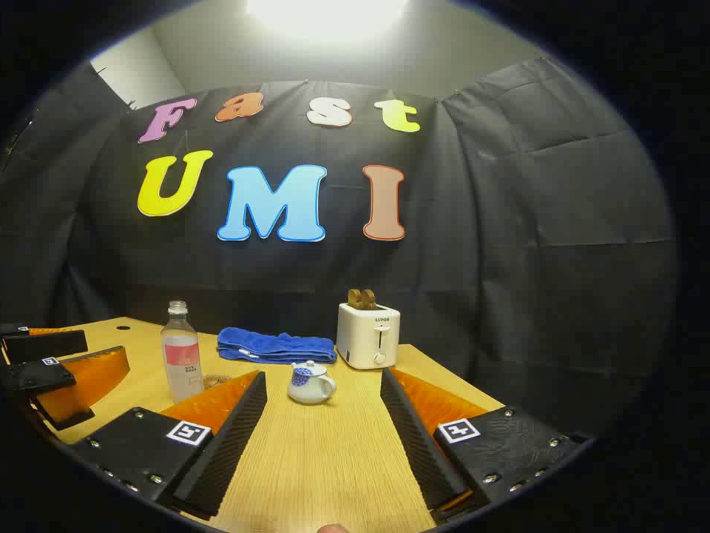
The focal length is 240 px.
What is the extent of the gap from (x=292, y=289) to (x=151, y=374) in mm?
497

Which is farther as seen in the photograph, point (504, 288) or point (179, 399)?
point (504, 288)

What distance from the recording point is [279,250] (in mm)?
700

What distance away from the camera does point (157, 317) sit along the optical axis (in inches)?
23.72

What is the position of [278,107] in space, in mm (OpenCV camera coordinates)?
(-295, -788, 765)

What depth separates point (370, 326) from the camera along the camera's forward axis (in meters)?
0.522

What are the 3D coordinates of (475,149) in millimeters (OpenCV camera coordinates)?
(501, -523, 753)

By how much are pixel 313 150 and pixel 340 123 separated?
0.217 meters

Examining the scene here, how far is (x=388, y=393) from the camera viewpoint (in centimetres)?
12.8

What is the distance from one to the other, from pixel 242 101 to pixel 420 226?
1.004 meters

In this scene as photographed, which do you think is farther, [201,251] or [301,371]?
[201,251]

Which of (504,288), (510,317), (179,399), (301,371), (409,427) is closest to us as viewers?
(409,427)

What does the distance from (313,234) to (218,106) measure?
855 millimetres

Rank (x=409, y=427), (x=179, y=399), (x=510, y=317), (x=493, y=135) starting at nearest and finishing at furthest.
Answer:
(x=409, y=427)
(x=179, y=399)
(x=510, y=317)
(x=493, y=135)

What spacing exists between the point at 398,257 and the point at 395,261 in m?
0.019

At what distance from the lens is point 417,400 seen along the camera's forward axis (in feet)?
0.345

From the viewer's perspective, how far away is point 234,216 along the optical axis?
66.8 centimetres

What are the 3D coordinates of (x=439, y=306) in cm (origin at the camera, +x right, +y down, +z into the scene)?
(29.9, 15.2, 77.7)

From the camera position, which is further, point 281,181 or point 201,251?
point 281,181

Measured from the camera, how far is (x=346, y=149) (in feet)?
2.605

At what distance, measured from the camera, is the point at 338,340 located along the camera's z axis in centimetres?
66.7

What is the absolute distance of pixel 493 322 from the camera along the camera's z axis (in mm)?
611

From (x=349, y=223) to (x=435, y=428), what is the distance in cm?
73.3
